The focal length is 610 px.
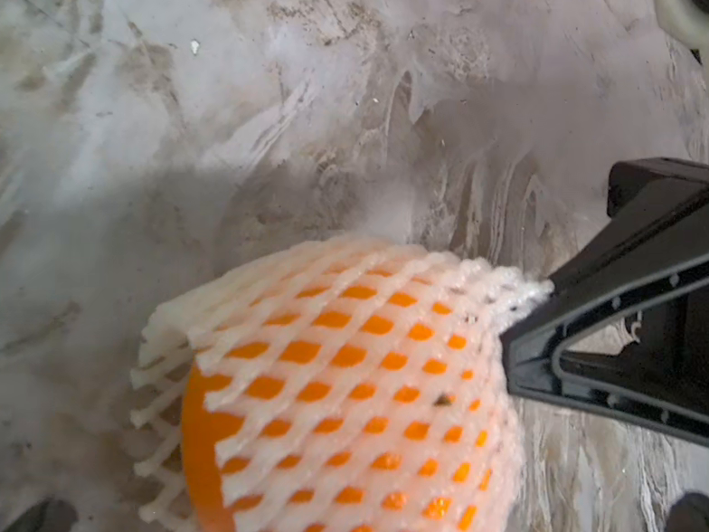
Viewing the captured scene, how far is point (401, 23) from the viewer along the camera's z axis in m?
0.238

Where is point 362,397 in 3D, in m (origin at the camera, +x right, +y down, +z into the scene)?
(0.002, 0.023, 0.123)

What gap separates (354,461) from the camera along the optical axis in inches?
4.76

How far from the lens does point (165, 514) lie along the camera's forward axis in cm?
14.1

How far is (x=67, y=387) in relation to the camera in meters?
0.142

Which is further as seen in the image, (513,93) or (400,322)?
(513,93)

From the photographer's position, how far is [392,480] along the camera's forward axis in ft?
0.400

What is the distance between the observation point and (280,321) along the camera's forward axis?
0.127 m

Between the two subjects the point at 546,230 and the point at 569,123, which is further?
the point at 569,123

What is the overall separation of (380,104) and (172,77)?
8.4 centimetres

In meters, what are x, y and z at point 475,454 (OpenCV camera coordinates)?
(0.025, 0.036, 0.131)

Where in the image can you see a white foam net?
(352, 422)

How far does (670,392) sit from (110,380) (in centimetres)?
14.5

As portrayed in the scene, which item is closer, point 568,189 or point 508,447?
point 508,447

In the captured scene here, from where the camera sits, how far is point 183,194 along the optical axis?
6.51 inches

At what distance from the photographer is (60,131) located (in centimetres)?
14.5

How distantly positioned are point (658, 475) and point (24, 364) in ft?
1.060

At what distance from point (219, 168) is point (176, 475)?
7.6 centimetres
